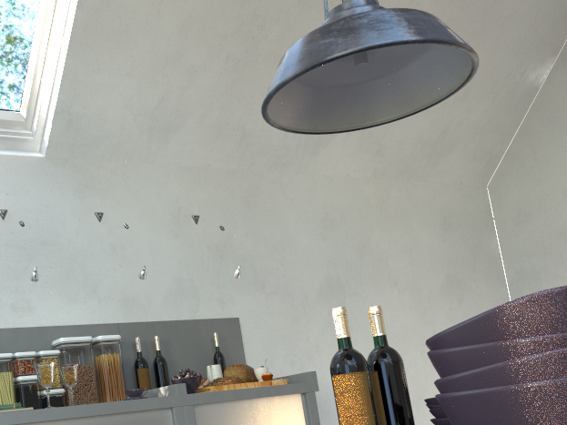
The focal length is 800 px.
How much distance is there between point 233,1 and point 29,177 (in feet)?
4.49

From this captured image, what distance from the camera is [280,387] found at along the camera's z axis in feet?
12.4

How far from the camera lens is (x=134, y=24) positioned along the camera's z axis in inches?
156

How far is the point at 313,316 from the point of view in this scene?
4.82 m

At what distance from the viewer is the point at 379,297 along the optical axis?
5211 mm

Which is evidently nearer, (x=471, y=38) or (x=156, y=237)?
(x=156, y=237)

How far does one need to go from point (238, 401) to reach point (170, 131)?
5.11ft

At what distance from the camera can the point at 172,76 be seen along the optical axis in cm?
422

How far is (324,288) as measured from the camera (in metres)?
4.94

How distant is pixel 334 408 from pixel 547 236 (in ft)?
6.84

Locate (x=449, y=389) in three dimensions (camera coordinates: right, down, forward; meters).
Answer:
(0.20, 0.22, 1.03)

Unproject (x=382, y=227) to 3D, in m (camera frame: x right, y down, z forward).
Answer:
(0.63, 0.11, 5.41)

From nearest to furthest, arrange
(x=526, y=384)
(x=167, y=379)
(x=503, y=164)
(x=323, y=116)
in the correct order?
(x=526, y=384) → (x=323, y=116) → (x=167, y=379) → (x=503, y=164)

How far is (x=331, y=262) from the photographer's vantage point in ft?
16.5

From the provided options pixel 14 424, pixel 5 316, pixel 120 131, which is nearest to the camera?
pixel 14 424

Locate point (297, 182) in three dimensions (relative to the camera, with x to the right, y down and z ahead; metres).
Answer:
(0.08, -0.18, 5.06)

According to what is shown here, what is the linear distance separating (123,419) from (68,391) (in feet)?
1.47

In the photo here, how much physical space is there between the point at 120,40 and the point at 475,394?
3300 mm

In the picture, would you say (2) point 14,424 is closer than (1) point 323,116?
No

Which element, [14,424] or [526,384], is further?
[14,424]

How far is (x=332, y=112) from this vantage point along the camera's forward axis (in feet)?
6.25

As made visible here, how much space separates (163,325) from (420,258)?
2.10m

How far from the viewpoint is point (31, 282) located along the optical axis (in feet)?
12.3
